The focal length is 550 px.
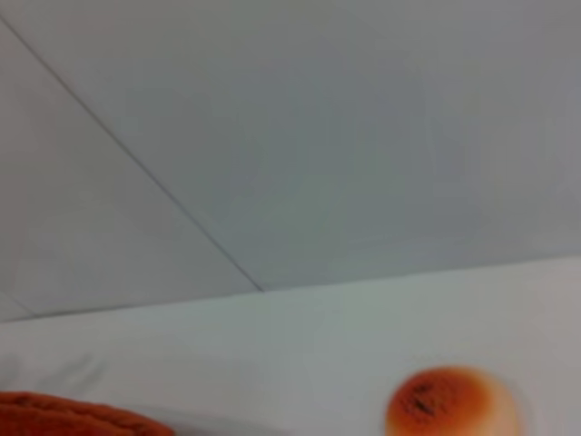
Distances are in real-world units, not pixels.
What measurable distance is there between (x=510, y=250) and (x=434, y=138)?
0.098 m

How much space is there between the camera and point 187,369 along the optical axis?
457mm

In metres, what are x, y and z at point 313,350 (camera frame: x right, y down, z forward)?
(0.012, 0.094, 0.395)

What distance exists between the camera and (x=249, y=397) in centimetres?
39.6

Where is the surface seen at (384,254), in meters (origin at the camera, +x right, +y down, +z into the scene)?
(0.061, 0.025, 0.383)

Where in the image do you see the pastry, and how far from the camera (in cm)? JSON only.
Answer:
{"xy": [451, 405], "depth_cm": 25.0}

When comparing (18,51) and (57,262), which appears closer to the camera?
(18,51)

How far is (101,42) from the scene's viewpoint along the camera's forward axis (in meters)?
0.322

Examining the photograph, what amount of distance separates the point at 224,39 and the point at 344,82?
6.8 centimetres

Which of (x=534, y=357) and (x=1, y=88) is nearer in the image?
(x=534, y=357)

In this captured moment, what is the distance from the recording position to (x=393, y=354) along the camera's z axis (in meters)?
0.354

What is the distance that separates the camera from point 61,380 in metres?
0.549

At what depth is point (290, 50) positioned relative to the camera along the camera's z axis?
286 millimetres

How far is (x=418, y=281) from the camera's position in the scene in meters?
0.387

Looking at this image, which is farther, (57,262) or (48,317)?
(48,317)

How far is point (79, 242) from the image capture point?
0.491 meters

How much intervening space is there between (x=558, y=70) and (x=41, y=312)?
1.847 ft

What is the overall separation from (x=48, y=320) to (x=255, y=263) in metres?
0.349

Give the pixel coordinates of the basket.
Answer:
(76, 415)
